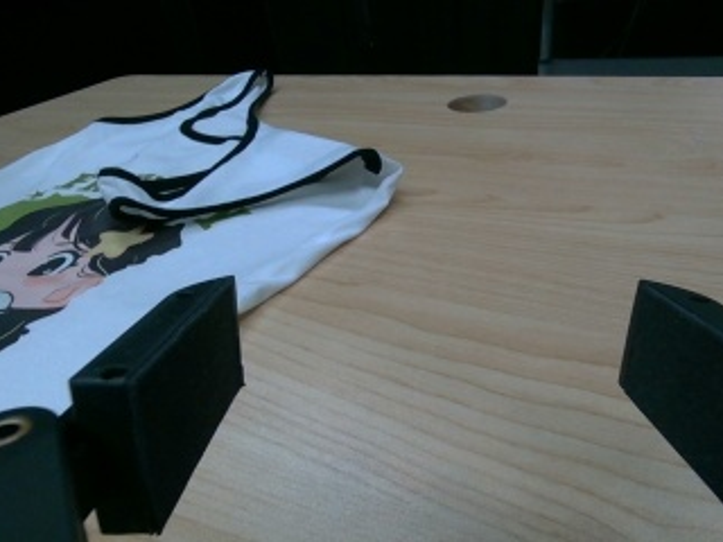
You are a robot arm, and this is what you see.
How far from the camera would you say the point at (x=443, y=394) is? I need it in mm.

164 mm

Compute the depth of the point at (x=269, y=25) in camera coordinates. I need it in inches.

56.4 in

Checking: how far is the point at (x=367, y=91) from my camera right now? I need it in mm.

487 mm

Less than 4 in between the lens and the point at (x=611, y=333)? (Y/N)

N

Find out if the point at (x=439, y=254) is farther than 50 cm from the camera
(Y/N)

N

